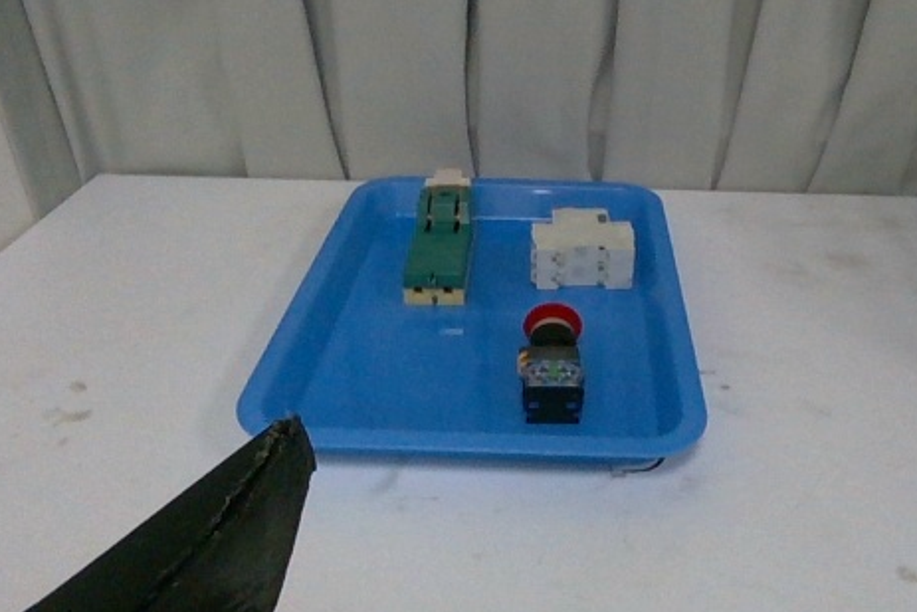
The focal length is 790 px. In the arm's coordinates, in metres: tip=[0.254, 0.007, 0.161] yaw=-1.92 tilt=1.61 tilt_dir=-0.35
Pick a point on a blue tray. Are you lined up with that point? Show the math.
Blue tray: pixel (351, 371)
Spot straight below the gripper: below the image
Offset right in the image ~ -0.126 m
Offset up in the image ~ 0.338 m
Image right, in the arm's axes = (cos(yaw), sin(yaw)) = (cos(-1.92), sin(-1.92)) = (-0.342, -0.940)
Image up, in the arm's axes = (-sin(yaw), cos(yaw)) = (0.940, -0.342)
Move = offset right * image right + offset up * image up = -0.126 * (-0.342, -0.940) + 0.338 * (0.940, -0.342) = (0.361, 0.003) m
Target = tip + move = (0.254, 0.007) + (0.361, 0.003) = (0.615, 0.010) m
Length of the move = sqrt(0.361**2 + 0.003**2) = 0.361 m
Lined up (within 0.02 m)? 0.361 >= 0.02, so no
